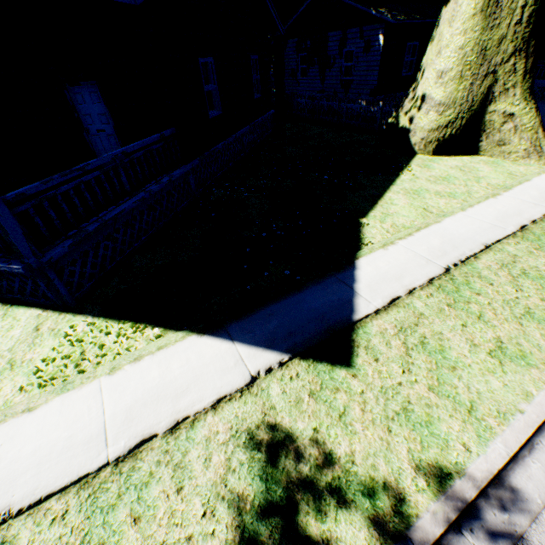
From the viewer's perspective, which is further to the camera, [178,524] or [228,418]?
[228,418]

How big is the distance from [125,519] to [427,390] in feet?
11.2

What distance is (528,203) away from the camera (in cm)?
675

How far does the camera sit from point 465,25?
8.50 meters

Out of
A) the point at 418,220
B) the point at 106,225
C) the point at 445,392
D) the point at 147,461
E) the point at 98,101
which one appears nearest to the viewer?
the point at 147,461

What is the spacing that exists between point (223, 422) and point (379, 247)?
14.5ft

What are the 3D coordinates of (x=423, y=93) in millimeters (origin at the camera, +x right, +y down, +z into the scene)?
(5586, -6624, 10070)

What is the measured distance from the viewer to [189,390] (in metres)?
3.49

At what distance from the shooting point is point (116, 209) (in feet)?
19.2

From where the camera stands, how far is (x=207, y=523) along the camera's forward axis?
8.07ft

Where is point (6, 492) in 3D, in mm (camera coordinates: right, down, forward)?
(-2699, 2233, 2764)

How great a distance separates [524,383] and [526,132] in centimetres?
969

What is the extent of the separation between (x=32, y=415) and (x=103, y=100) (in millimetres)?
7903

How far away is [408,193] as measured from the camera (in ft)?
26.0

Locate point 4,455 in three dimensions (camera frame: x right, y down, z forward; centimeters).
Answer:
(-299, 204, 304)

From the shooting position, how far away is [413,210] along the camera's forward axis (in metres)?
7.07

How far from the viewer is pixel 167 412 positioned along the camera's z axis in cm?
329

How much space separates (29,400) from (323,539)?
151 inches

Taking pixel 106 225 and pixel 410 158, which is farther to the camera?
pixel 410 158

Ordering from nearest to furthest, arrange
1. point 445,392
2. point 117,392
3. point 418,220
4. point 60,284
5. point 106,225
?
point 445,392 → point 117,392 → point 60,284 → point 106,225 → point 418,220

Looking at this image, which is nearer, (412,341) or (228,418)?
(228,418)

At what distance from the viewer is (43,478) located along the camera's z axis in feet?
9.32

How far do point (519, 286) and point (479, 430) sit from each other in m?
2.87
